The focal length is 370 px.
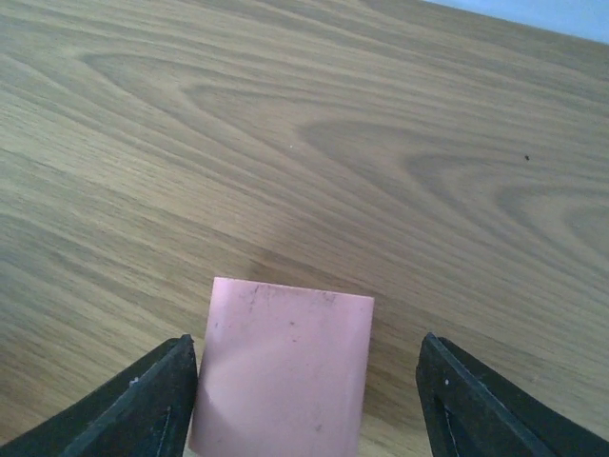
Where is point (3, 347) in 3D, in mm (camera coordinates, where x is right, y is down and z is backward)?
(-103, 40, -125)

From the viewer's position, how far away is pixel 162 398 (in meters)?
0.07

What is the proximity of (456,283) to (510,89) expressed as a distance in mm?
68

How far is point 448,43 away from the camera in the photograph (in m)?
0.13

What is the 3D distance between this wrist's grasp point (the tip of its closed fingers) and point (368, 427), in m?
0.03

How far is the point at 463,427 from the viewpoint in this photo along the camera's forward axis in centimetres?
6.9

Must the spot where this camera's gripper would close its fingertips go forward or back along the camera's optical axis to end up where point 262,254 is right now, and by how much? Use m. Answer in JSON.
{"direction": "forward", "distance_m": 0.026}

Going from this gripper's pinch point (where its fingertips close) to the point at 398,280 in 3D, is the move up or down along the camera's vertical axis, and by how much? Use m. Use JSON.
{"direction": "up", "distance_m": 0.017}

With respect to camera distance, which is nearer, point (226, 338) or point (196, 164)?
point (226, 338)

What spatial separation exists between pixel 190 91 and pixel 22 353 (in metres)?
0.11

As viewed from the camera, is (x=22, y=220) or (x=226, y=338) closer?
(x=226, y=338)

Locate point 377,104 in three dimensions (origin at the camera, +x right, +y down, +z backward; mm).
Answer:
(24, -43, -127)

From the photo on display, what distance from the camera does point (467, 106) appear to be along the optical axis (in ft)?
0.41

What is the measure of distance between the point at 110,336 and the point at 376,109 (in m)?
0.12

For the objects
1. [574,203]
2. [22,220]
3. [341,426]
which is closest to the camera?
[341,426]

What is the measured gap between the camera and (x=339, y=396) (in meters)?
0.08

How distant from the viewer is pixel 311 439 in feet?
0.26

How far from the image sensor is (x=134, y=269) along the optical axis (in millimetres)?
125

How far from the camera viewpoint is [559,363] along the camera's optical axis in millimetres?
105

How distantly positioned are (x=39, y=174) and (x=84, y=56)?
5.0 centimetres

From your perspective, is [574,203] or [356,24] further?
[356,24]

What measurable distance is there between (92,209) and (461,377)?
0.13m

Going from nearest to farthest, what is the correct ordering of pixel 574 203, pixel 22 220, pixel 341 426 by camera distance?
pixel 341 426 → pixel 574 203 → pixel 22 220

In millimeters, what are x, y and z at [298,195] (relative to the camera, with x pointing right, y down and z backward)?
(-3, -11, -124)

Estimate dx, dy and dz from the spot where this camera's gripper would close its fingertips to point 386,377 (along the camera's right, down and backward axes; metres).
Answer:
(0.023, 0.011, -0.014)

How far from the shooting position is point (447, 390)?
0.08 meters
